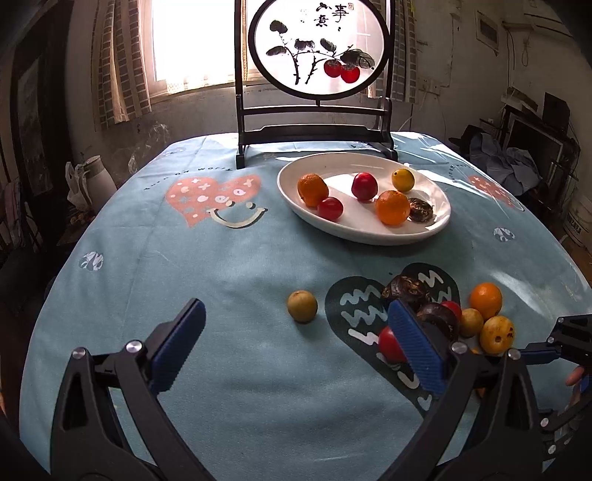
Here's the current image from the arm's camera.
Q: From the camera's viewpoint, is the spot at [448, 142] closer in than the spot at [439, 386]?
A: no
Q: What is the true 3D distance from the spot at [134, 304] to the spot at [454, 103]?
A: 165 centimetres
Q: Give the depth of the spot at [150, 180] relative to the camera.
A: 37 centimetres
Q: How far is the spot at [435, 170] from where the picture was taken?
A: 43 centimetres
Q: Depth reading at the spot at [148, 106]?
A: 77 centimetres
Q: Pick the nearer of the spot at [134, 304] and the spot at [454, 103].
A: the spot at [134, 304]
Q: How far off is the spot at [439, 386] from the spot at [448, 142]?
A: 150 centimetres
